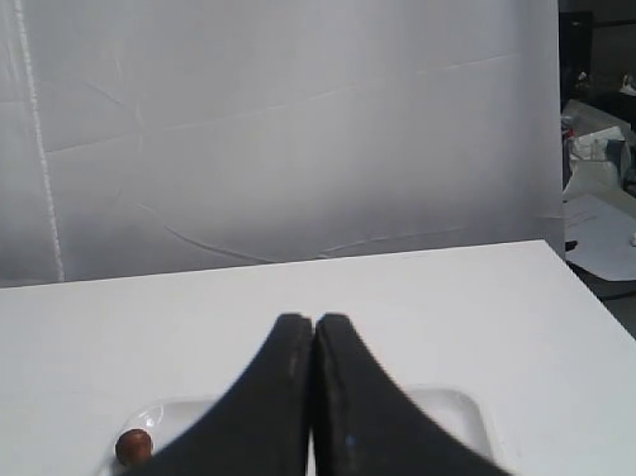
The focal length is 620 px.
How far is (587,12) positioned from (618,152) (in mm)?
1113

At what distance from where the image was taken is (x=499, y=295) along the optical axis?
2.037 ft

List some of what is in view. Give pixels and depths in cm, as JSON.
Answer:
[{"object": "white curtain", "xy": [256, 104], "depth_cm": 76.2}, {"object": "tray", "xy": [457, 410], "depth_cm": 46.2}]

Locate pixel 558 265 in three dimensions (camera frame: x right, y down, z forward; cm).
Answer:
(25.4, 2.8, 67.2)

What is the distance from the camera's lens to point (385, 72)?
0.75 meters

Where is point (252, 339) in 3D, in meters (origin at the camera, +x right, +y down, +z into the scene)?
(-0.061, 0.094, 0.581)

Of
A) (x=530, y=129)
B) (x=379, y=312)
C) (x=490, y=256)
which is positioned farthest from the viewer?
(x=530, y=129)

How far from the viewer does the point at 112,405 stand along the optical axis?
506mm

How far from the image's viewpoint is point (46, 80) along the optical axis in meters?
0.74

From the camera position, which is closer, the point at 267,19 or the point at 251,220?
the point at 267,19

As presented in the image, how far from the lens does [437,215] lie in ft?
2.67

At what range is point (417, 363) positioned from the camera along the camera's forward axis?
52.3 cm

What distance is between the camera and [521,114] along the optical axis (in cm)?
76.4

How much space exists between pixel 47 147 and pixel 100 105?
0.09m

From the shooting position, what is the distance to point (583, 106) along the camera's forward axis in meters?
3.09

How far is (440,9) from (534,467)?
0.52 meters

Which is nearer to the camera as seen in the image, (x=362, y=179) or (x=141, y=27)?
(x=141, y=27)

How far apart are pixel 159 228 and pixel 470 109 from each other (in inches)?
16.74
